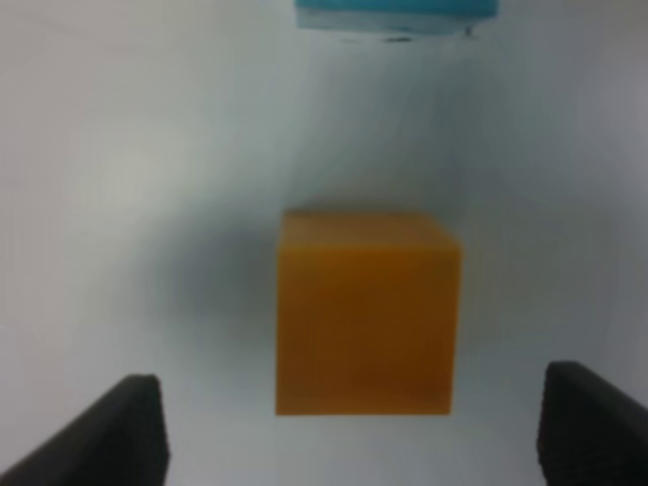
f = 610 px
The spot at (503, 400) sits 0.181m from the camera.
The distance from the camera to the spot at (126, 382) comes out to 0.113m.
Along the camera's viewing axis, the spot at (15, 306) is 0.165m out.
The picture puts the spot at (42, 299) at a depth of 0.165m.
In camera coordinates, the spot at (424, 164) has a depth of 0.166m.
